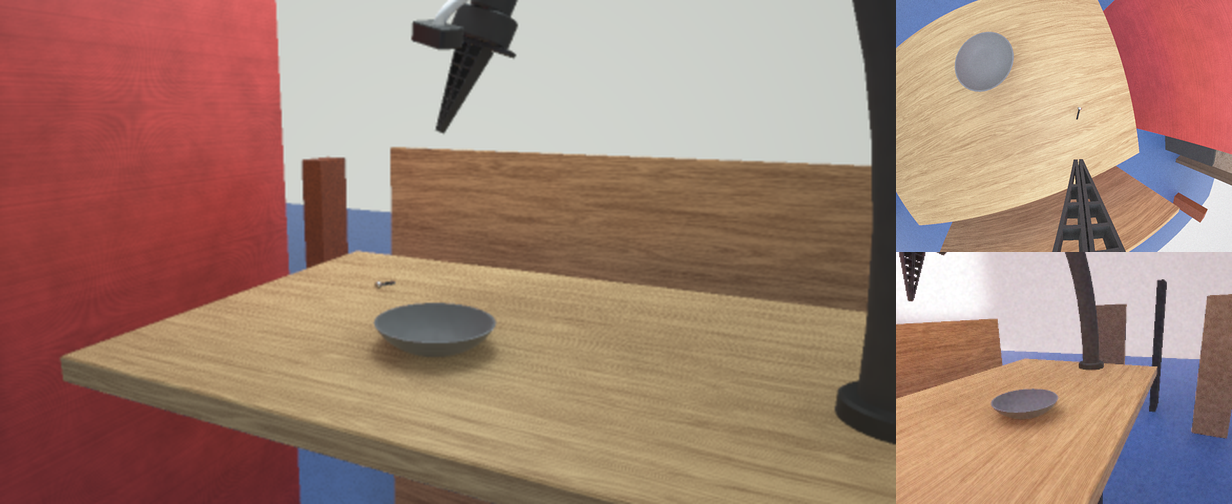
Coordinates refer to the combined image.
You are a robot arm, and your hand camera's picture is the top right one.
Question: How far into the scene is the bowl at (984, 61), counting from the camera? [meters]
Answer: 0.271 meters

Question: How far does the camera sit from the bolt at (1078, 112)? [meters]
Answer: 0.344 meters

Question: What's the camera depth reading for the spot at pixel (1207, 161)? [meters]
Answer: 0.900 meters

